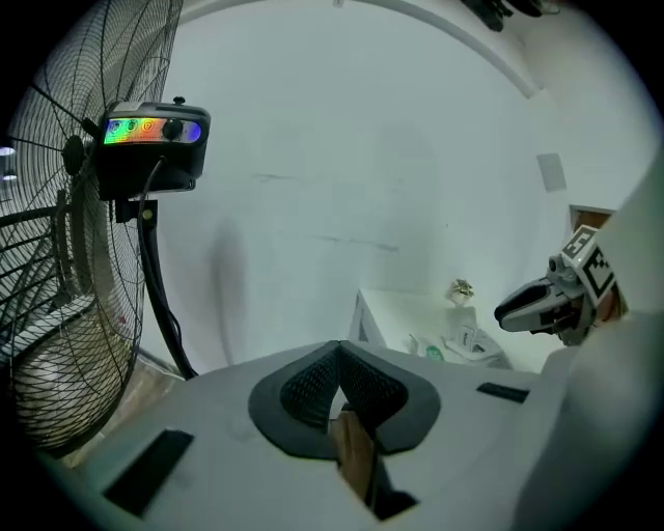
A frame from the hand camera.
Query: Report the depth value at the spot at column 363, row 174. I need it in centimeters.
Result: 38
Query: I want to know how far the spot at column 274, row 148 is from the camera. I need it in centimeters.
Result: 34
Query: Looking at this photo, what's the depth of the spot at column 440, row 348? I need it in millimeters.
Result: 201
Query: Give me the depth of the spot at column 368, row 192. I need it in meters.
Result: 0.40
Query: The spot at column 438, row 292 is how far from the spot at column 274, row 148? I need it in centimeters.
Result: 68
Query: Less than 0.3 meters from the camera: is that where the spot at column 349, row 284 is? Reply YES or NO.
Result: NO
